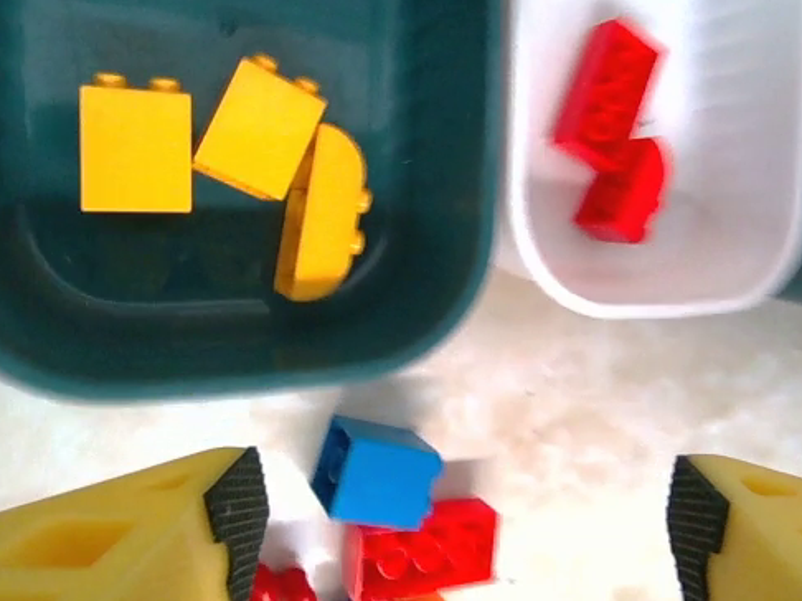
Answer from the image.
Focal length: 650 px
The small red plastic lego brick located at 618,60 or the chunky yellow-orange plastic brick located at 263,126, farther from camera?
It's the small red plastic lego brick.

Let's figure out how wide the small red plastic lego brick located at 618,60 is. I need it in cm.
Somewhere near 3.5 centimetres.

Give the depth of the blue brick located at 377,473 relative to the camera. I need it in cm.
Close to 25.0 centimetres.

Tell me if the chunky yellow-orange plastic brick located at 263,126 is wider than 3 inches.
no

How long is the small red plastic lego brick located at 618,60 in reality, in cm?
Approximately 6.5 centimetres.

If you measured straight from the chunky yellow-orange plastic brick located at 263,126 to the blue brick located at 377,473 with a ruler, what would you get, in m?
It's about 0.136 metres.

